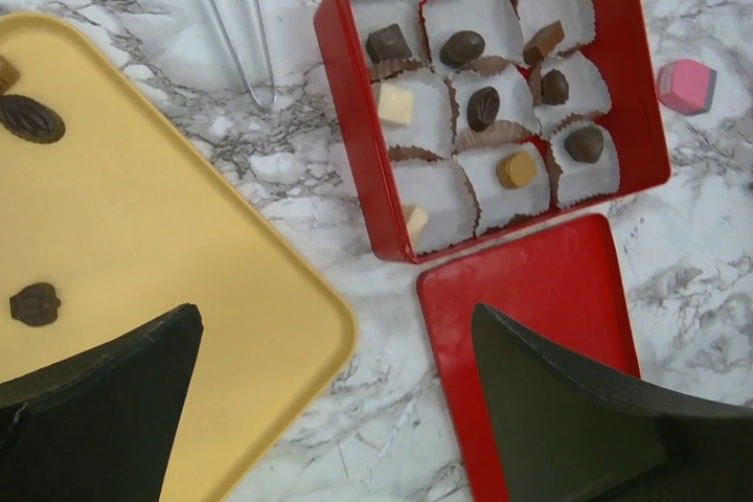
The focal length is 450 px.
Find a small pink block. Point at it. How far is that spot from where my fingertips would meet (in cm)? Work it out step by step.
Where the fingertips would meet: pixel (334, 313), depth ~ 14.9 cm
Small pink block: pixel (685, 86), depth ~ 43.1 cm
Forward = object depth - fingertip depth = 43.1 - 14.9 = 28.2 cm
Right of the fingertips ~ 32.4 cm
Down from the fingertips ~ -18.3 cm
Distance = sqrt(forward**2 + right**2 + down**2) = sqrt(28.2**2 + 32.4**2 + (-18.3)**2) = 46.7 cm
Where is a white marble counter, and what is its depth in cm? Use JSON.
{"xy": [705, 263], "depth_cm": 47.4}
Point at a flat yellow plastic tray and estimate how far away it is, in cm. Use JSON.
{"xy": [170, 231], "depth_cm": 30.5}
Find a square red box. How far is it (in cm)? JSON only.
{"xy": [370, 157], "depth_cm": 30.6}
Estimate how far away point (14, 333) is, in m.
0.28
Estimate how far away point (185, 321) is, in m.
0.14
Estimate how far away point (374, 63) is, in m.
0.33
